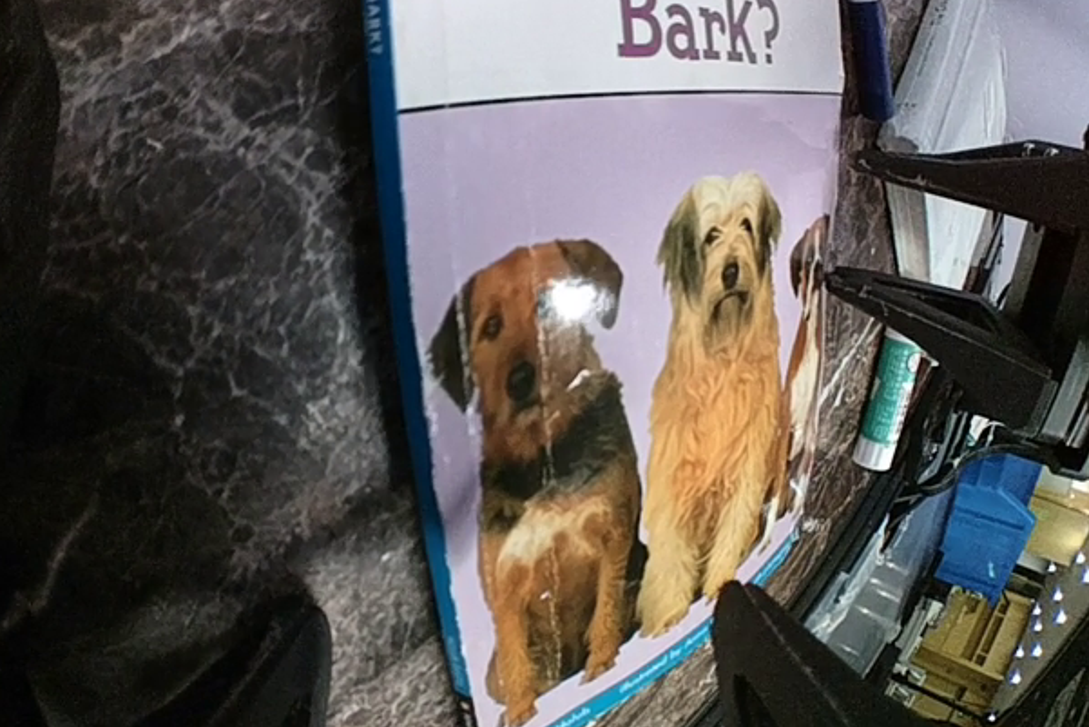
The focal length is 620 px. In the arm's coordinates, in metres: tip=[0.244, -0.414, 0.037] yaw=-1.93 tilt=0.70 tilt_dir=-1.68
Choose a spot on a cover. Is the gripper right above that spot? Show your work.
Cover: pixel (578, 330)
Spot straight below the gripper: (455, 569)
Offset right in the picture ~ 0.027 m
Offset up in the picture ~ 0.041 m
Picture right, in the arm's axes = (cos(yaw), sin(yaw)) = (cos(-1.93), sin(-1.93)) = (-0.352, -0.936)
Picture up, in the arm's axes = (-sin(yaw), cos(yaw)) = (0.936, -0.352)
Move = offset right * picture right + offset up * picture up = 0.027 * (-0.352, -0.936) + 0.041 * (0.936, -0.352) = (0.029, -0.040) m
Target = tip + move = (0.244, -0.414) + (0.029, -0.040) = (0.273, -0.454) m
Length of the move = sqrt(0.029**2 + (-0.040)**2) = 0.049 m
Lined up (within 0.02 m)? 0.049 >= 0.02, so no
